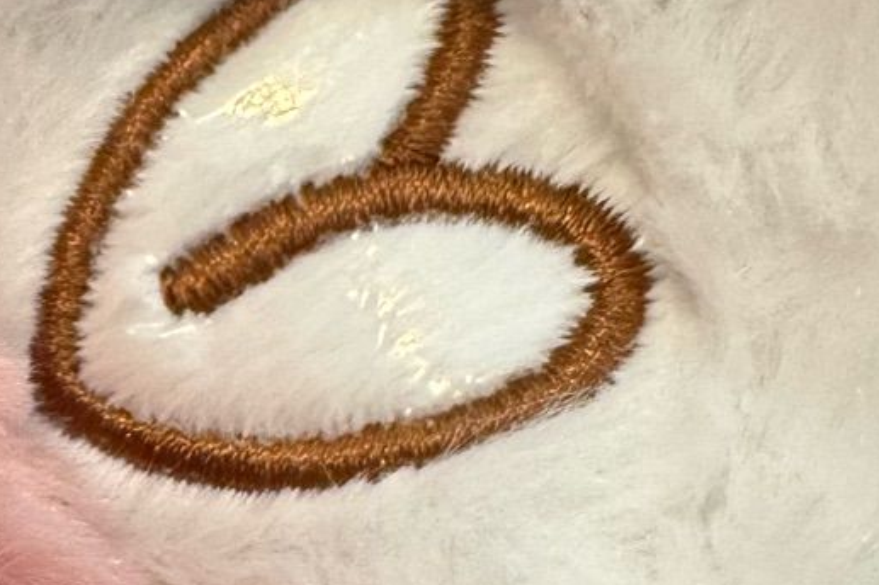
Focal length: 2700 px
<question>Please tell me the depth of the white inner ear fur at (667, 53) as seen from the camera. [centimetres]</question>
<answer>Depth: 14 centimetres.</answer>
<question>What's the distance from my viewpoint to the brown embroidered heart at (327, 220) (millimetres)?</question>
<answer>Estimated at 146 millimetres.</answer>
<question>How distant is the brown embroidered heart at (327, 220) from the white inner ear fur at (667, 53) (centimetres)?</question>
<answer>I get 2 centimetres.</answer>
